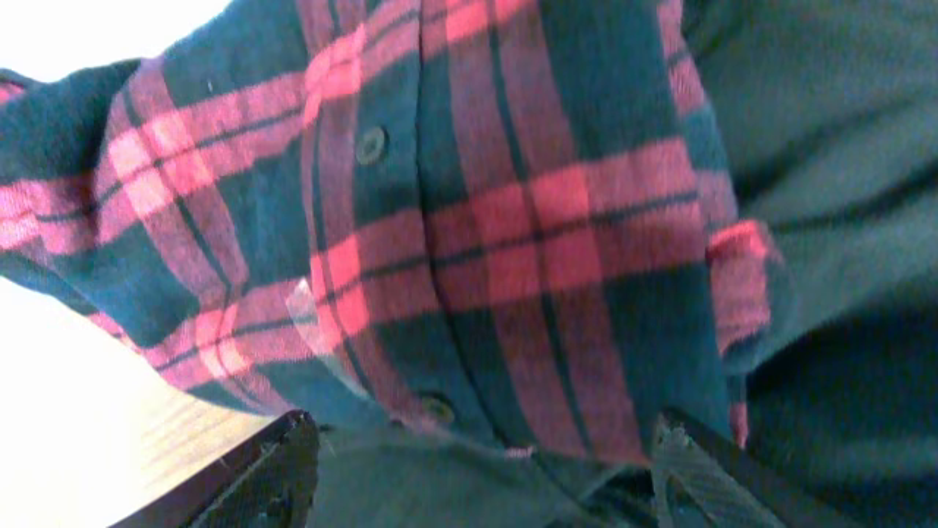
The distance from the fingertips to the red-and-navy plaid cloth at (441, 160) is 2.6 inches.
